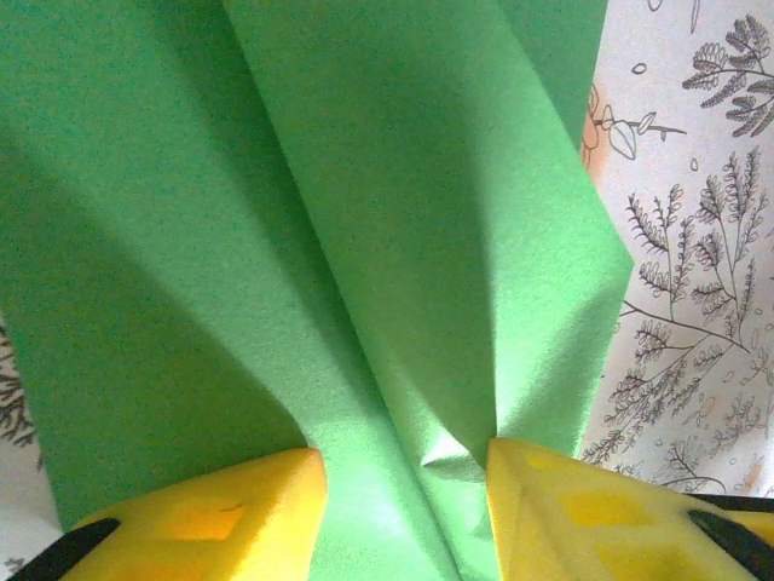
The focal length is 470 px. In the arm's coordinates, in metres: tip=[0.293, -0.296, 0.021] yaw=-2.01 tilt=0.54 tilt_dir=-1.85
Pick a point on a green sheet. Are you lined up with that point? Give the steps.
Green sheet: pixel (178, 308)
Going straight down, the gripper lands at: (387, 448)
Error right in the picture: about -0.034 m
Error up in the picture: about 0.039 m
Picture right, in the arm's axes = (cos(yaw), sin(yaw)) = (cos(-2.01), sin(-2.01)) = (-0.425, -0.905)
Picture up, in the arm's axes = (-sin(yaw), cos(yaw)) = (0.905, -0.425)
Move = error right * picture right + error up * picture up = -0.034 * (-0.425, -0.905) + 0.039 * (0.905, -0.425) = (0.050, 0.014) m
Goal = tip + move = (0.293, -0.296) + (0.050, 0.014) = (0.343, -0.282) m
Length of the move = sqrt(0.050^2 + 0.014^2) = 0.052 m
Lined up (within 0.02 m)? 0.052 >= 0.02, so no
